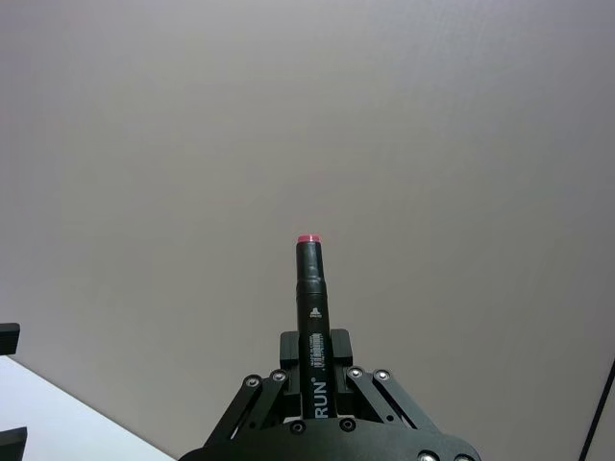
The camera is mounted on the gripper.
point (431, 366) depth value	0.323 meters.
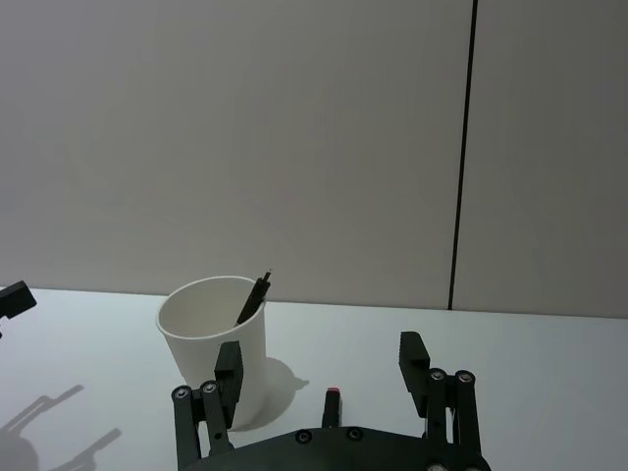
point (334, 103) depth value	0.377 meters.
